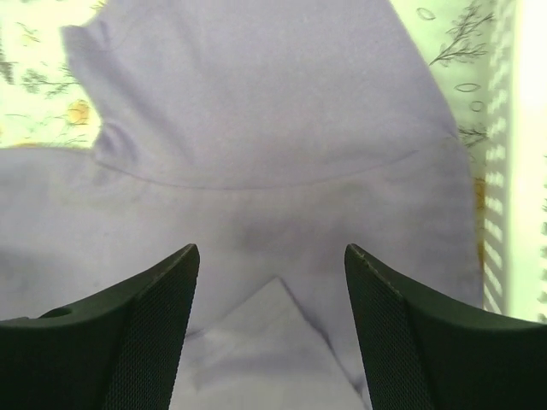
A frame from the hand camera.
- camera proximity the point at 8,279 vs the point at 365,289: point at 365,289
- the point at 37,88 depth from viewpoint (cm): 23.2
- camera depth of the point at 414,351 (cm): 7.6
- the point at 419,351 observed depth (cm): 7.3
- viewer distance to the point at 86,219 (cm): 23.1
- camera depth of the point at 493,211 (cm): 15.8
- point-to-point distance the point at 493,211–the point at 365,289 (cm): 8.7
- est. distance the point at 86,219 to the point at 419,351 (cm): 22.7
